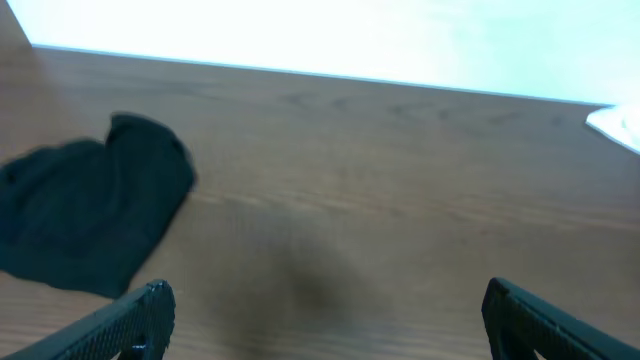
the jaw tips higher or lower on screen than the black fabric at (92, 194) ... lower
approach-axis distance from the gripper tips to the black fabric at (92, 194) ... 24 cm
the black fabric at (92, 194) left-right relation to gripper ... left
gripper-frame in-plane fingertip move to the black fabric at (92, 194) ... left by 25 cm, then down by 10 cm
